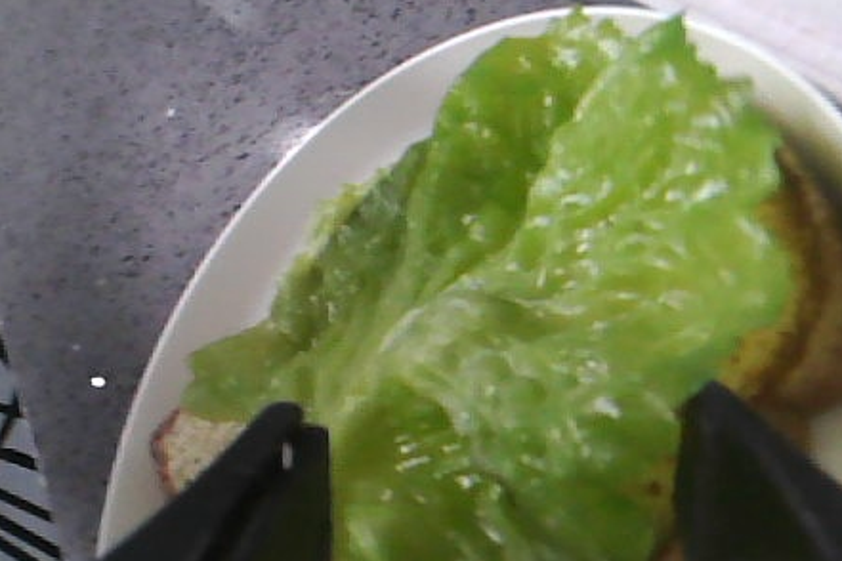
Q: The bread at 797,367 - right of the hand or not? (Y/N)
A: Y
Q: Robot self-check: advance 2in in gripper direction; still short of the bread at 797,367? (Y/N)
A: N
